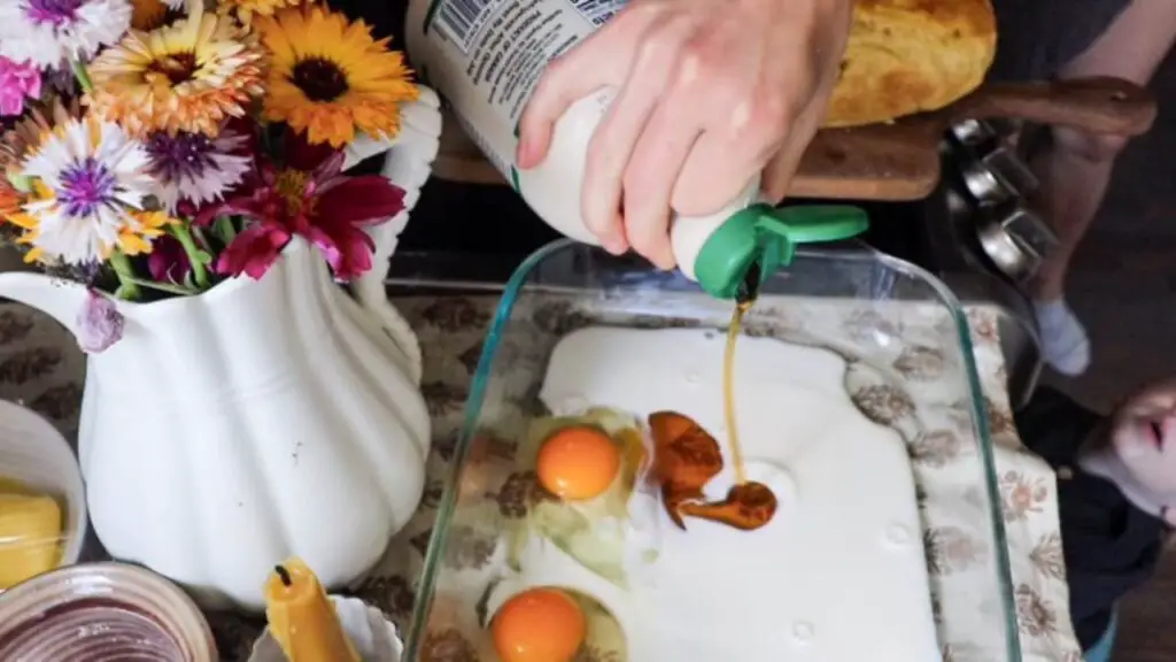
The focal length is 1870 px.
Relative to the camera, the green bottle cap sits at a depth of 77.4 centimetres.
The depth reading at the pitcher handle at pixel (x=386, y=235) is 81.3 centimetres.
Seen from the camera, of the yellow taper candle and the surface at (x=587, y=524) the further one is the surface at (x=587, y=524).
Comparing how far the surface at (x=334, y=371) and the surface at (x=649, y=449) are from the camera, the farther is the surface at (x=649, y=449).
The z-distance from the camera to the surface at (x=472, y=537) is 91.0 centimetres.
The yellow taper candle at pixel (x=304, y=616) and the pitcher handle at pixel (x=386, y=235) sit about 16.7 centimetres from each other.
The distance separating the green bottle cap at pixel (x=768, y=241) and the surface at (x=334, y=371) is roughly 19.4 centimetres.
